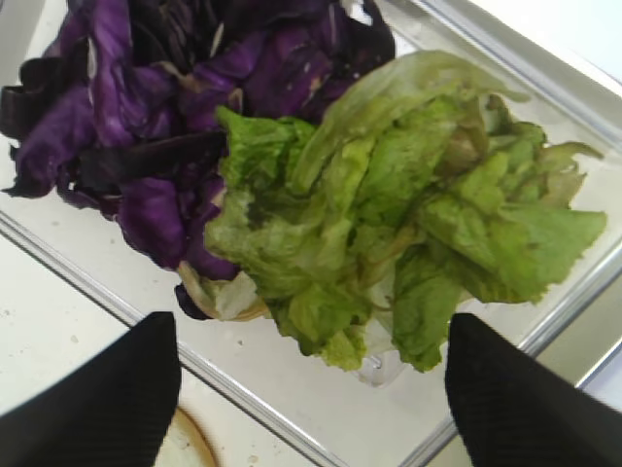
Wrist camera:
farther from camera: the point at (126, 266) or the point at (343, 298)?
Probably the point at (126, 266).
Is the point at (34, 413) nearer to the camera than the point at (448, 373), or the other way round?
The point at (34, 413) is in front.
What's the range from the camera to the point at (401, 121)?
Close to 0.15 m.
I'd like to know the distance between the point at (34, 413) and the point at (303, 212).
They're about 0.09 m apart.
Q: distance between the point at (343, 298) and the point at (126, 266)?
Around 0.11 m.
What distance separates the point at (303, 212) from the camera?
Its depth is about 0.15 m.
